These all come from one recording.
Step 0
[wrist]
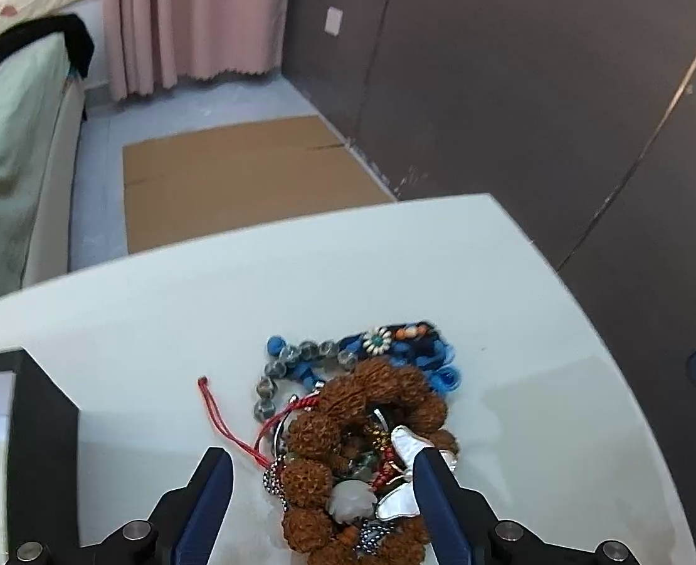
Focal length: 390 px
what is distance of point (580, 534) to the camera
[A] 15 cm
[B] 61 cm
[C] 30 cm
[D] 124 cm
[A] 15 cm
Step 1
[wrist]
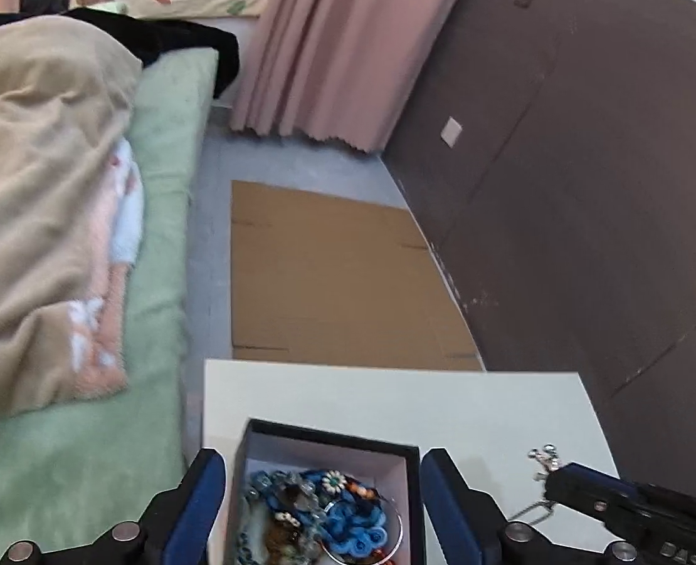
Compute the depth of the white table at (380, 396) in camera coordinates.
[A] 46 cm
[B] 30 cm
[B] 30 cm
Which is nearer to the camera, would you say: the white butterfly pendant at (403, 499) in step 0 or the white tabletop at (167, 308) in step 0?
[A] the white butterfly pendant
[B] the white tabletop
[A] the white butterfly pendant
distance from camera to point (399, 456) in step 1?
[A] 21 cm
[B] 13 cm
[A] 21 cm
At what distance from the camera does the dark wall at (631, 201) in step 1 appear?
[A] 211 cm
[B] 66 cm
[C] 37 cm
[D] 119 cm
[B] 66 cm
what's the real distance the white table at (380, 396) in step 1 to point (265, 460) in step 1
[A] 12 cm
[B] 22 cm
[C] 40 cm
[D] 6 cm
[A] 12 cm
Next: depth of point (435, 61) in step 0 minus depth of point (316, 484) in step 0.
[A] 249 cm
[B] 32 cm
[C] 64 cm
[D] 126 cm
[C] 64 cm
